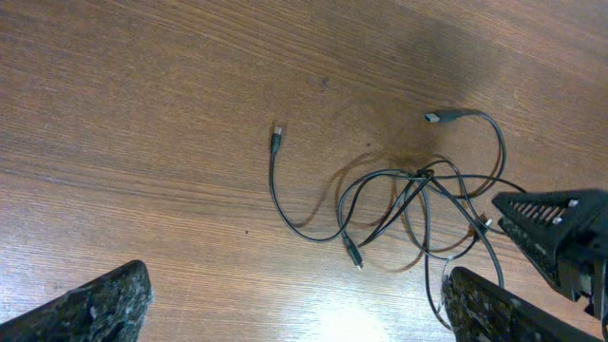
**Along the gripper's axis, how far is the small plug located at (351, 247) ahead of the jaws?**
It's 21.4 cm.

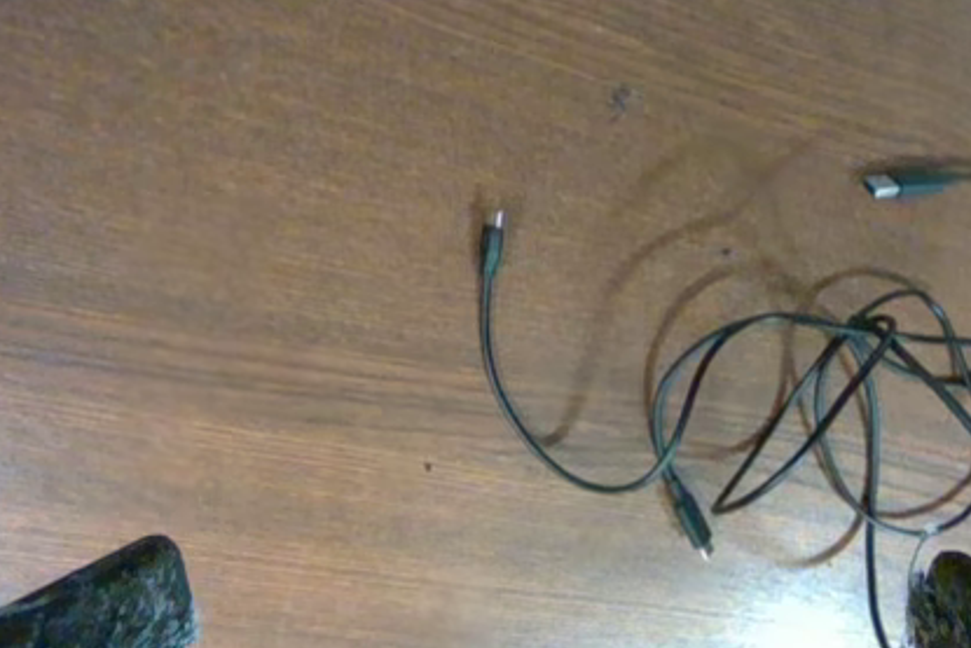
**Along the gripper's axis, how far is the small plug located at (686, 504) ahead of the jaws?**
It's 21.4 cm.

